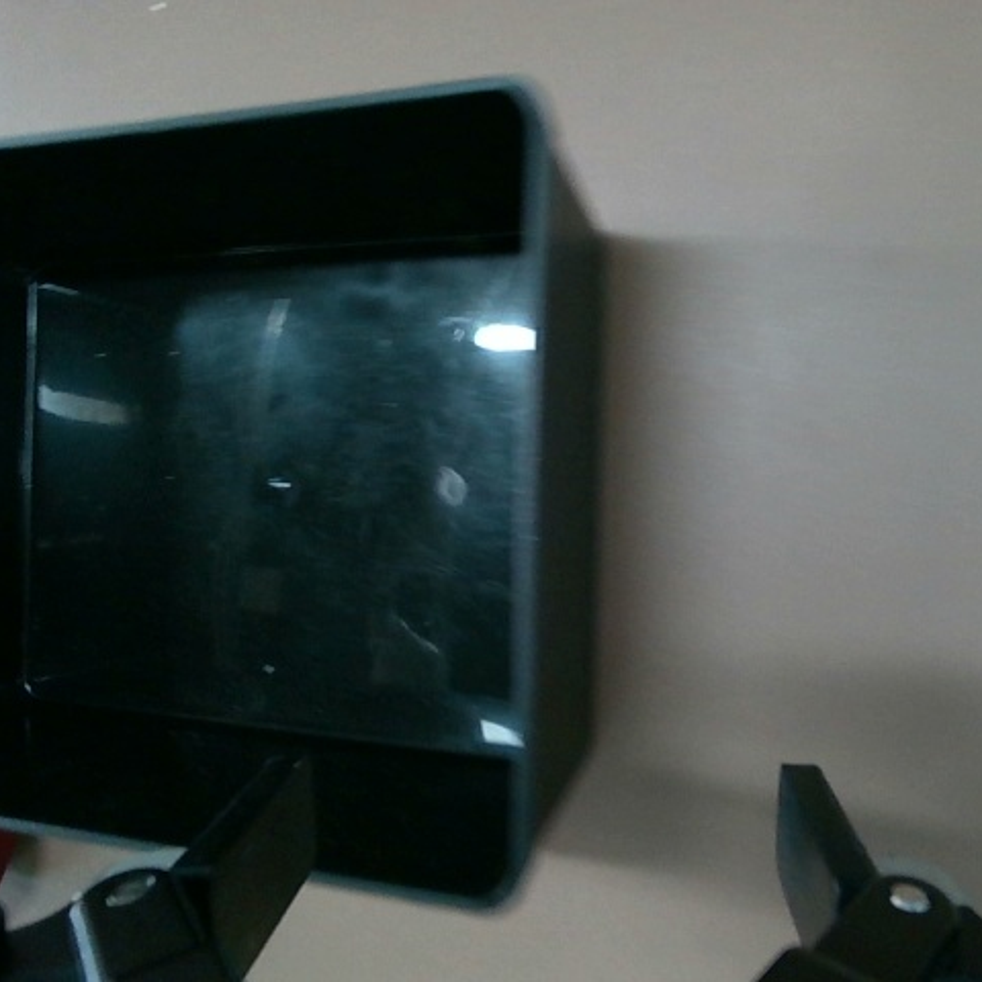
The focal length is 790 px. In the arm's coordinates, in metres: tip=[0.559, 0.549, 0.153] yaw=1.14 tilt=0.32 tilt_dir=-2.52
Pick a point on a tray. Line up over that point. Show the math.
Tray: pixel (277, 494)
Where the gripper would land: (689, 656)
Error right in the image ≈ -0.193 m
Error up in the image ≈ 0.070 m
Image right, in the arm's axes = (cos(yaw), sin(yaw)) = (cos(1.14), sin(1.14)) = (0.418, 0.909)
Image up, in the arm's axes = (-sin(yaw), cos(yaw)) = (-0.909, 0.418)
Move = error right · image right + error up · image up = -0.193 · (0.418, 0.909) + 0.070 · (-0.909, 0.418) = (-0.144, -0.146) m
Target = tip + move = (0.559, 0.549) + (-0.144, -0.146) = (0.415, 0.403) m
Length of the move = √((-0.144)² + (-0.146)²) = 0.205 m
Lined up to begin with (within 0.02 m)? 0.205 ≥ 0.02, so no
